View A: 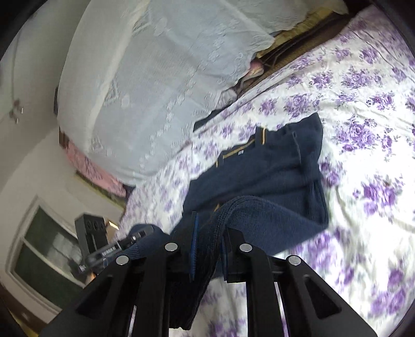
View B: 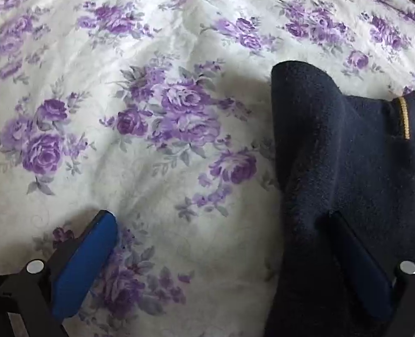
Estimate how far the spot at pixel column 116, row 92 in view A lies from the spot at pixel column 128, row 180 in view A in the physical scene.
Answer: 29 in.
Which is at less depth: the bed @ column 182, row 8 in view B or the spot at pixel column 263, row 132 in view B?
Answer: The spot at pixel column 263, row 132 in view B.
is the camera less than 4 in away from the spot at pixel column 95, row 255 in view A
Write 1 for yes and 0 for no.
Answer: 0
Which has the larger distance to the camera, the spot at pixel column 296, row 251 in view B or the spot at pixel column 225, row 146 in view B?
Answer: The spot at pixel column 225, row 146 in view B.
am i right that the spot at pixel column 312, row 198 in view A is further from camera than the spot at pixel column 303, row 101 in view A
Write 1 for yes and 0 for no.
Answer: 0
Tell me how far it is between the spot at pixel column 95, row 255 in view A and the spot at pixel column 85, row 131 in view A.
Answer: 44 in.
